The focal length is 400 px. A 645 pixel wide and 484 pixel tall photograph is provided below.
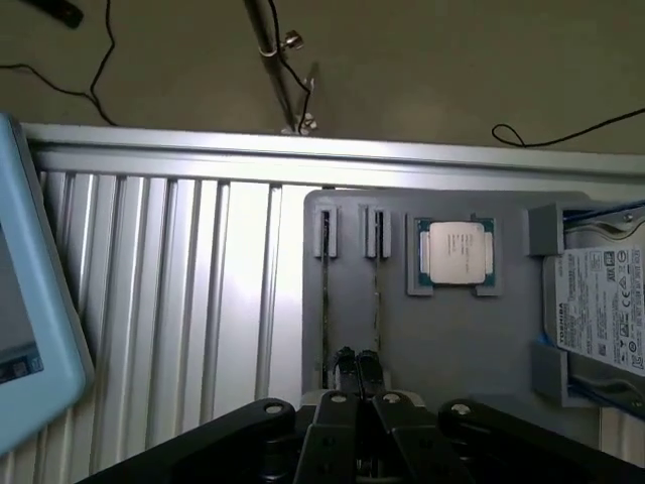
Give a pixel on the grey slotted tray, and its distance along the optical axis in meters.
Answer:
(454, 344), 0.275 meters

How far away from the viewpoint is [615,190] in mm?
291

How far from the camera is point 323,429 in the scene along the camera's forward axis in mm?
87

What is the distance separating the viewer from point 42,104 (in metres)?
1.157

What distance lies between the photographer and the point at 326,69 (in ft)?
3.830

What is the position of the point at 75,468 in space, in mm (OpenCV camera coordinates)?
(-179, 161, 285)

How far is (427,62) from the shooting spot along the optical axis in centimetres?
116.8

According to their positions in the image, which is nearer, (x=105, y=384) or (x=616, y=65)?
(x=105, y=384)

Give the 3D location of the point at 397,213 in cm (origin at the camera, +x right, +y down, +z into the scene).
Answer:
(5.3, -2.3, 28.0)

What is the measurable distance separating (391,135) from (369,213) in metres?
0.951

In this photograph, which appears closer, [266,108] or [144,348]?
[144,348]

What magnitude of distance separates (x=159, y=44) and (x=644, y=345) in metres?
1.332

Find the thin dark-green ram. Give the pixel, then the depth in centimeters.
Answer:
(376, 296), 27.8 centimeters

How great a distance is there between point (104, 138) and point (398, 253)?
236 mm

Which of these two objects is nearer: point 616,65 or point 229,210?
point 229,210

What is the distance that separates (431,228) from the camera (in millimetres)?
268

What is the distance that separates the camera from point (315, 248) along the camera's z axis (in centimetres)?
26.0

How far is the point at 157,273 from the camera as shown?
293mm

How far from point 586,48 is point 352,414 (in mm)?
1466
